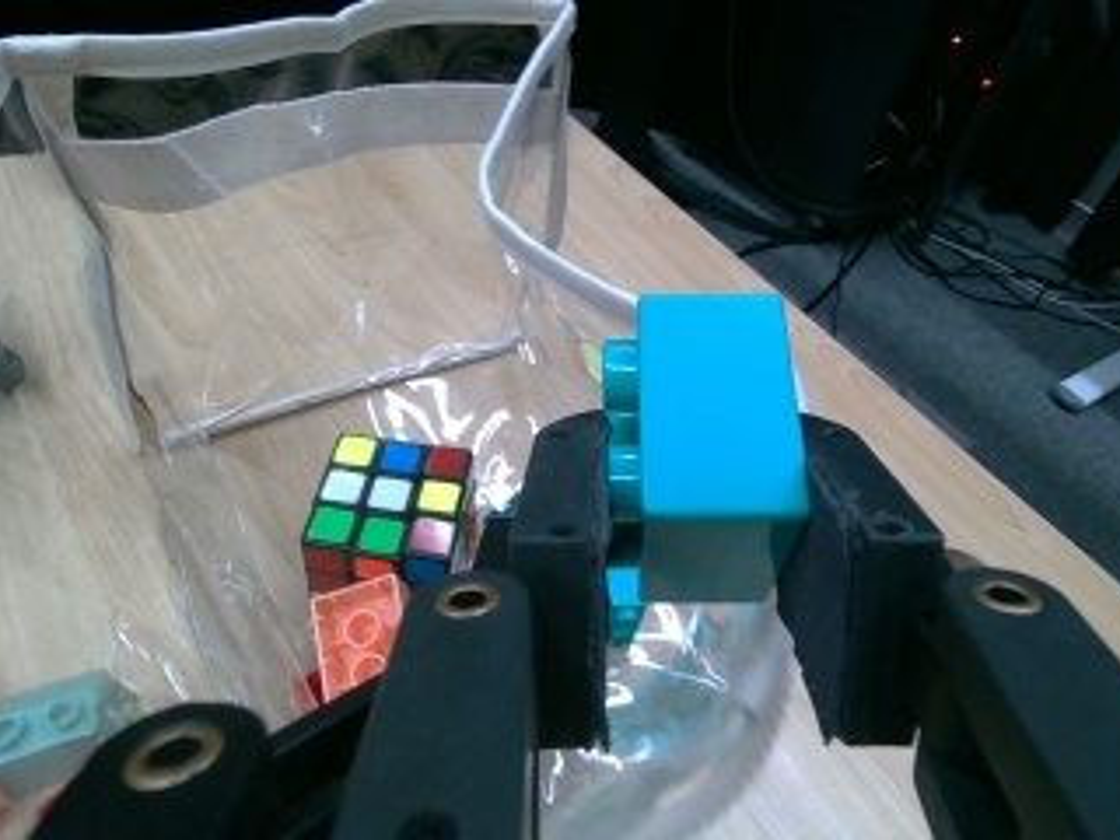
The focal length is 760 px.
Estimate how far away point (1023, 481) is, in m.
1.414
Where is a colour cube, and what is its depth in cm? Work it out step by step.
Location: (393, 505)
Opposite edges: (313, 512), (467, 512)
Span in pixels = 467 − 313 = 154 px
Actual span ≈ 5.7 cm
Depth = focal length × actual span / span in pixels = 760 × 5.7 / 154 = 28.1 cm
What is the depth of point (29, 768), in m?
0.247
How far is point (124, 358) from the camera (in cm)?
29.7
